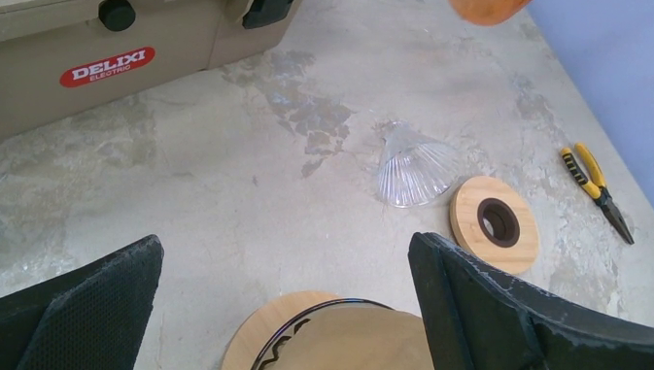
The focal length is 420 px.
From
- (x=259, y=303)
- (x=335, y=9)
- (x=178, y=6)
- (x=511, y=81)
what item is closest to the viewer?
(x=178, y=6)

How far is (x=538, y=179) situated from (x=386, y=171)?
0.254 m

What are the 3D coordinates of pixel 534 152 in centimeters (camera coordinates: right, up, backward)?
(30.5, 4.7, -61.8)

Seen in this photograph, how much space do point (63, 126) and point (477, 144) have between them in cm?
48.9

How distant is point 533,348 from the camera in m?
0.073

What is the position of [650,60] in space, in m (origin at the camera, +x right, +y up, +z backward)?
(0.534, 0.206, -0.691)

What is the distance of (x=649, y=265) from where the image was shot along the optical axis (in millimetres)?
615

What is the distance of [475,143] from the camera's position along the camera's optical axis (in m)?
0.573

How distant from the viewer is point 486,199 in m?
0.500

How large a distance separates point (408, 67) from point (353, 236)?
0.277 metres

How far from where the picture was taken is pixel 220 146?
41.4 cm

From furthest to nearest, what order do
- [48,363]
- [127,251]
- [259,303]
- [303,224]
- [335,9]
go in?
1. [335,9]
2. [303,224]
3. [259,303]
4. [127,251]
5. [48,363]

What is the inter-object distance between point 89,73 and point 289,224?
217 mm

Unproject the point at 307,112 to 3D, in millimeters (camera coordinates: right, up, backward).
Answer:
(-23, 84, -477)

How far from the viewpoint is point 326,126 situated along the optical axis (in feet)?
1.572

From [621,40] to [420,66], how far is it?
0.405 meters

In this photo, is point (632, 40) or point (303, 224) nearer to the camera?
point (303, 224)

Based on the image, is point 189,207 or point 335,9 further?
point 335,9

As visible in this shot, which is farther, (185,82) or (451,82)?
(451,82)

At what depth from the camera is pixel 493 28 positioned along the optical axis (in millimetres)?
715

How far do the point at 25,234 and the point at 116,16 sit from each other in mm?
182

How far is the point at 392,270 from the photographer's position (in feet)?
1.437

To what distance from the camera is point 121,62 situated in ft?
1.097
